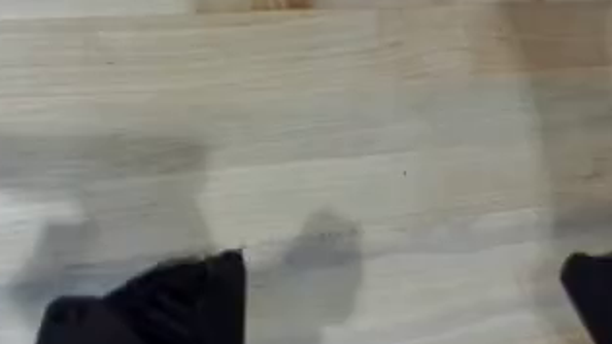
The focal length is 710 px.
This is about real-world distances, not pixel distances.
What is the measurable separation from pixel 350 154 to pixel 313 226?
51mm

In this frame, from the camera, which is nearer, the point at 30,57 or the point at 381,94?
the point at 30,57

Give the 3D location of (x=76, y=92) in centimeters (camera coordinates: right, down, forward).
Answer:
(-12.9, -4.5, 39.1)

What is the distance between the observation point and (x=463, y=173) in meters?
0.474

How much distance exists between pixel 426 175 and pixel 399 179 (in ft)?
0.064

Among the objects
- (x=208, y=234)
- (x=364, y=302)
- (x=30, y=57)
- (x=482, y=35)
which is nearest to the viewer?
(x=30, y=57)

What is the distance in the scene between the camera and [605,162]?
512mm

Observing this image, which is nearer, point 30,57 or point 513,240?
point 30,57

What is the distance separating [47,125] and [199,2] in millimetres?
113

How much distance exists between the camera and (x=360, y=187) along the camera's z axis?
17.67 inches

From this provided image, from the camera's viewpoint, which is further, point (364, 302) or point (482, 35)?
point (482, 35)

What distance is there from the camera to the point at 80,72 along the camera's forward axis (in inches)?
15.44

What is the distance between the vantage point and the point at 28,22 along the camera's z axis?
38.4 cm

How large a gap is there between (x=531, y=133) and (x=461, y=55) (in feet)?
0.238

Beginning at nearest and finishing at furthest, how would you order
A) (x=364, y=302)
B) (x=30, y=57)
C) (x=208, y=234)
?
(x=30, y=57), (x=208, y=234), (x=364, y=302)

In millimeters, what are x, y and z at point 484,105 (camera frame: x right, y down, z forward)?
(116, -43, 481)

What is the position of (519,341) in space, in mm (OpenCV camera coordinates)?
(144, 115, 486)

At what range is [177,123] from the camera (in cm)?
41.0

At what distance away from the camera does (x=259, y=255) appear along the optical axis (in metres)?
0.425

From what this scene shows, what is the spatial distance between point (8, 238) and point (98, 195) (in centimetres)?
5.4

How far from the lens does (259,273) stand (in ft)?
1.392

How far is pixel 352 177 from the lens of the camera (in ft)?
1.468

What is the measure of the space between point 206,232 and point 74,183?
8.1 cm
